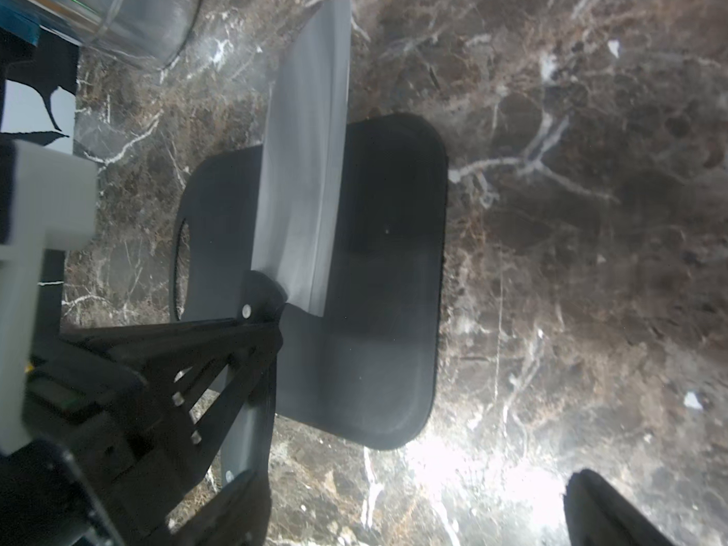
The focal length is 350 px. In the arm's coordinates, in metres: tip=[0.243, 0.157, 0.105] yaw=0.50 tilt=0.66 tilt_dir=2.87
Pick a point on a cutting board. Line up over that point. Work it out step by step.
Cutting board: at (383, 291)
Where the gripper would land: (508, 384)
Error right in the image ≈ -0.078 m
Error up in the image ≈ 0.044 m
Image right, in the arm's axes = (cos(yaw), sin(yaw)) = (cos(0.50), sin(0.50)) = (0.878, 0.479)
Image up, in the arm's axes = (-sin(yaw), cos(yaw)) = (-0.479, 0.878)
Move = error right * image right + error up * image up = -0.078 * (0.878, 0.479) + 0.044 * (-0.479, 0.878) = (-0.090, 0.001) m
Goal = tip + move = (0.243, 0.157) + (-0.090, 0.001) = (0.153, 0.158) m
Distance to move = sqrt((-0.090)^2 + 0.001^2) = 0.090 m
Lined up to begin with (within 0.02 m)? 0.090 >= 0.02, so no
